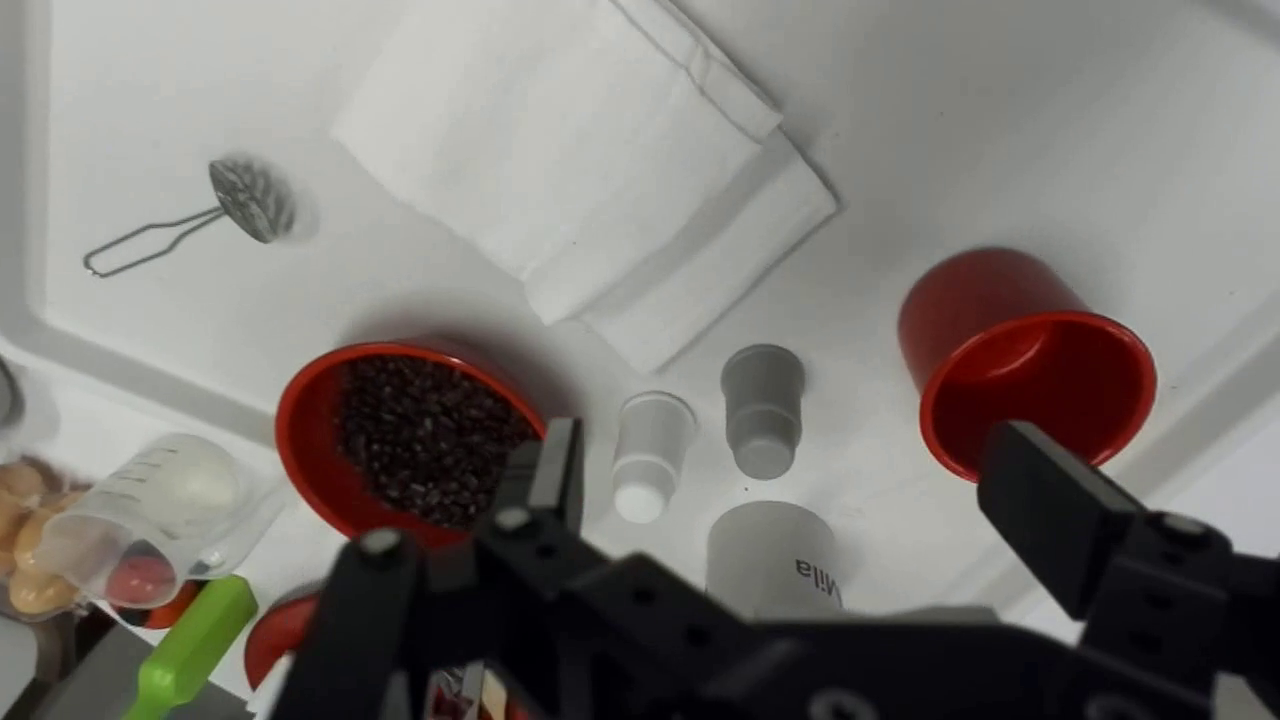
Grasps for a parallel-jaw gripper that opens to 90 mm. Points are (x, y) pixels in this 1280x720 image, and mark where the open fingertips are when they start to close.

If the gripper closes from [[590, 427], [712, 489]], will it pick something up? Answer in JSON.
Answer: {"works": true}

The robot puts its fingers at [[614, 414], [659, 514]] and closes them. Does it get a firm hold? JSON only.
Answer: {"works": true}

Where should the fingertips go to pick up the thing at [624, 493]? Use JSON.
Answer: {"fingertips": [[597, 460], [699, 470]]}

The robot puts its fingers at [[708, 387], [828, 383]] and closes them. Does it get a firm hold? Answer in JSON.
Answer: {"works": false, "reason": "slips"}

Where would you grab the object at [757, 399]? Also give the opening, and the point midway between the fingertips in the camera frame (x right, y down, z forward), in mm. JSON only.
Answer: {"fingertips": [[706, 415], [822, 411]], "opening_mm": 58, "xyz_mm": [63, 26, 373]}

